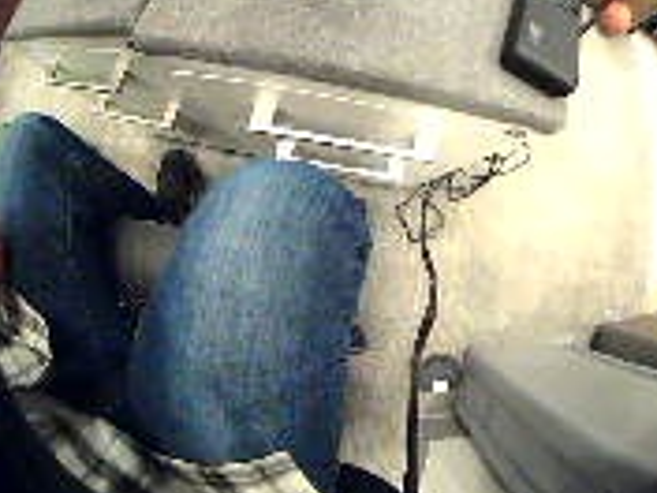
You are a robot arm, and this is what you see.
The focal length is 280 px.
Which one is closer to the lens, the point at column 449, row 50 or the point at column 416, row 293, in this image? point at column 449, row 50
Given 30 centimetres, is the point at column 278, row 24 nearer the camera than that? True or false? True
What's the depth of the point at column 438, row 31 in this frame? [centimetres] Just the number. 16.4
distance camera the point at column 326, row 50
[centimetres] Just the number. 17.0
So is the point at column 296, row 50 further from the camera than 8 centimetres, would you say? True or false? True
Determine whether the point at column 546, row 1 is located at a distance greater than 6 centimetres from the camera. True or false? True
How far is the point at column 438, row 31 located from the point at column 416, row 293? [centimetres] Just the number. 65.8
